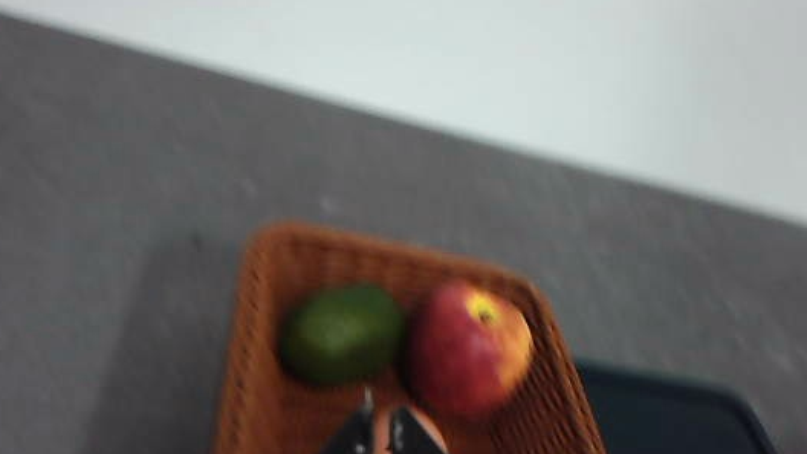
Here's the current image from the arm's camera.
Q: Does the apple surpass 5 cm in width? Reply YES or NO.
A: YES
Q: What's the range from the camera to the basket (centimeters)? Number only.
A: 33.8
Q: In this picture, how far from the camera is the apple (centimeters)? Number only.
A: 37.6
